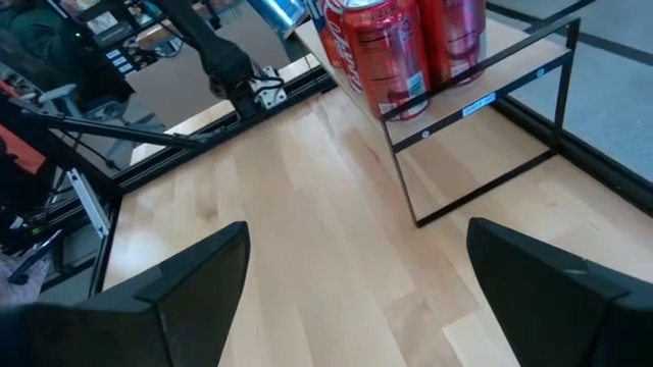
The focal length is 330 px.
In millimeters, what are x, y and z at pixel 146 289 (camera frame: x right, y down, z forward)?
(-34, 20, 62)

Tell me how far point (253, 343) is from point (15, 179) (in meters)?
2.59

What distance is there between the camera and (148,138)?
681 millimetres

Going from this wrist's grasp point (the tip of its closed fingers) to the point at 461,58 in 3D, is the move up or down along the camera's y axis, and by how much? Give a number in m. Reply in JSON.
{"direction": "up", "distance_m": 0.135}

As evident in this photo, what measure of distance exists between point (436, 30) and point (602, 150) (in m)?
0.26

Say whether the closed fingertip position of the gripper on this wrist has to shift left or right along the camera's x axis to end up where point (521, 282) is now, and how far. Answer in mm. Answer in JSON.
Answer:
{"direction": "right", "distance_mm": 37}

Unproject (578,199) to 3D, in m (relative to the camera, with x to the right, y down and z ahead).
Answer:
(0.287, 0.018, 0.373)

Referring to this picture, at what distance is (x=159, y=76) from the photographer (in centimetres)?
191.4

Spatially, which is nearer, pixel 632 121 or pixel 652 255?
pixel 652 255

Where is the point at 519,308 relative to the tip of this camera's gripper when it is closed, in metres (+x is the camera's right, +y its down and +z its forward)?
(0.038, 0.012, -0.028)

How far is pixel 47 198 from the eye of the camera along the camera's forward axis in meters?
2.47

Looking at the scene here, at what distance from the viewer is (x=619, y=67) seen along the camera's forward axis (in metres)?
1.58

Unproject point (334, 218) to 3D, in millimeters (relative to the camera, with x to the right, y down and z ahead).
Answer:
(14, 52, 483)

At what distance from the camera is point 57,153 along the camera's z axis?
2.097ft

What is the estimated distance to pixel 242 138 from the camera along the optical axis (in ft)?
2.37

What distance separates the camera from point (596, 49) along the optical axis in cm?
172.3

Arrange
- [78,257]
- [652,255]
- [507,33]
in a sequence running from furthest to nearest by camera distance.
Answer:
1. [78,257]
2. [507,33]
3. [652,255]

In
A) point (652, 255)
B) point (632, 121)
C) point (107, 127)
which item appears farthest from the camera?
point (632, 121)

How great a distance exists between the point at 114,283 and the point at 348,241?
42.0cm

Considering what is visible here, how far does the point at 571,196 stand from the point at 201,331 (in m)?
0.43

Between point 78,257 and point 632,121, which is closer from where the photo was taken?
point 632,121

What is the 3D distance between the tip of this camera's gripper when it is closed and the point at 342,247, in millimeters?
344

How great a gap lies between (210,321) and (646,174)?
0.45 meters

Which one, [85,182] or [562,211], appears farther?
[85,182]

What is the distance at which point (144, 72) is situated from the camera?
1891mm

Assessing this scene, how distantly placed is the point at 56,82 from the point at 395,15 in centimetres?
276.9

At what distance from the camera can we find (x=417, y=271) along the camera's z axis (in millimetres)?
386
